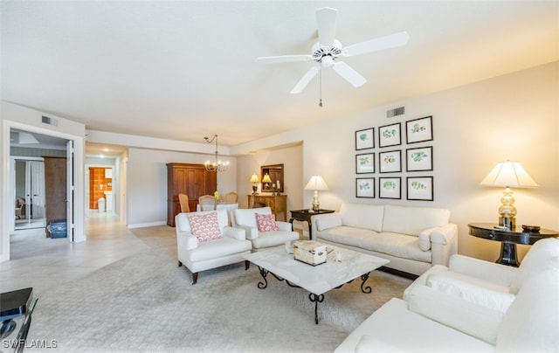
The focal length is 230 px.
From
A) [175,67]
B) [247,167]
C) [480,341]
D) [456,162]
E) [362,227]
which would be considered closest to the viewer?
[480,341]

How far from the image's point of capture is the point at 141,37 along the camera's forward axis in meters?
2.08

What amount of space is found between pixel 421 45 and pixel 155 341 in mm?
3584

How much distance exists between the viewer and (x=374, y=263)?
2.39m

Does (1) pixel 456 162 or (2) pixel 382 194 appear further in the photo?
(2) pixel 382 194

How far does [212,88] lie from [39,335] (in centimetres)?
307

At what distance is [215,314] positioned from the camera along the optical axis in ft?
7.26

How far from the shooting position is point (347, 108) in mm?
4238

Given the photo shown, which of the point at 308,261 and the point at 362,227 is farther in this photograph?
the point at 362,227

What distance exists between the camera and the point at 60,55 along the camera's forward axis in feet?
7.79

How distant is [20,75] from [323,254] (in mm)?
4186

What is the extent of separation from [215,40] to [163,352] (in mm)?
2641

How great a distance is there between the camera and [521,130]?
2.83m

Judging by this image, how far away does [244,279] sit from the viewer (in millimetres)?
2998

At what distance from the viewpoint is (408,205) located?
3.83m

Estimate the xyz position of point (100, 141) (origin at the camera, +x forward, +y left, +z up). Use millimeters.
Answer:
(5855, 4570, 901)

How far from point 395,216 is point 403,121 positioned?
5.24 feet

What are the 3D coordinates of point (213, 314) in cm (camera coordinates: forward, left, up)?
(221, 63, -132)

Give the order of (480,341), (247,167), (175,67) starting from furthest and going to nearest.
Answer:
1. (247,167)
2. (175,67)
3. (480,341)

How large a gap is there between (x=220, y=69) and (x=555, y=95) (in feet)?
12.6

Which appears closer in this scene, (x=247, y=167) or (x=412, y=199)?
(x=412, y=199)

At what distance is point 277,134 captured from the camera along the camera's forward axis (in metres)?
6.20

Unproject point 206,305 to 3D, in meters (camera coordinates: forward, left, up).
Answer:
(2.37, 0.75, -1.33)
